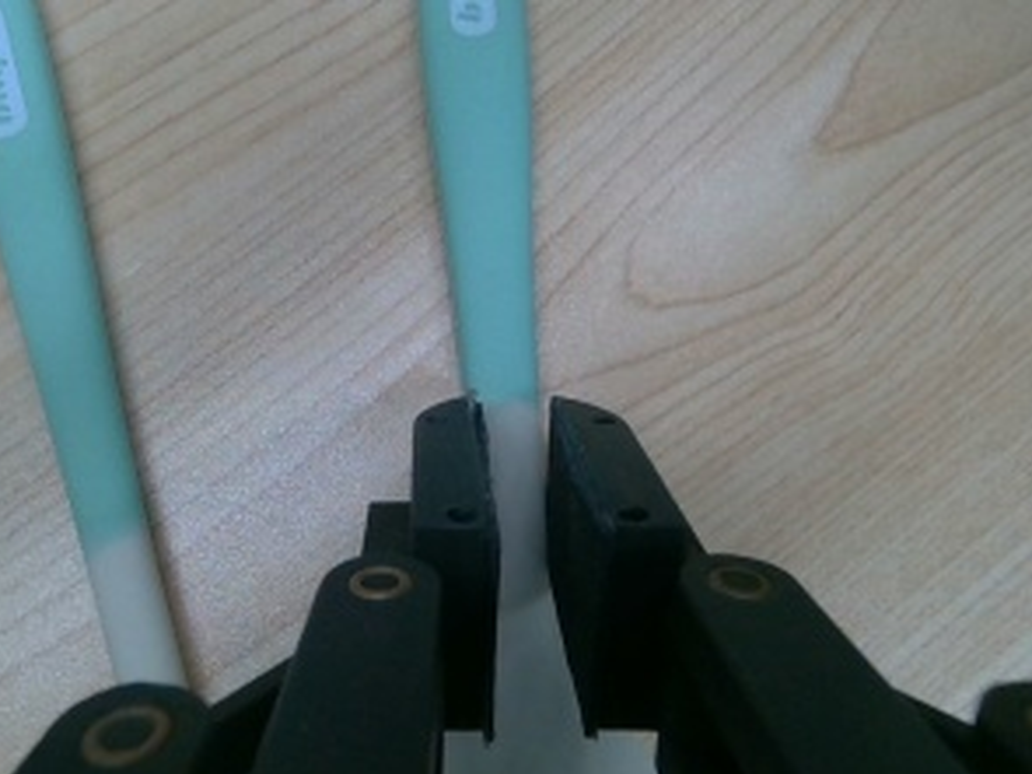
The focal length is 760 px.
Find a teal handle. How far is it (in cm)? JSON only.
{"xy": [477, 54], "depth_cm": 12.0}
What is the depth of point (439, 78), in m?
0.119
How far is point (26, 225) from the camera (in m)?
0.112
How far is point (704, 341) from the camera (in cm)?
11.7
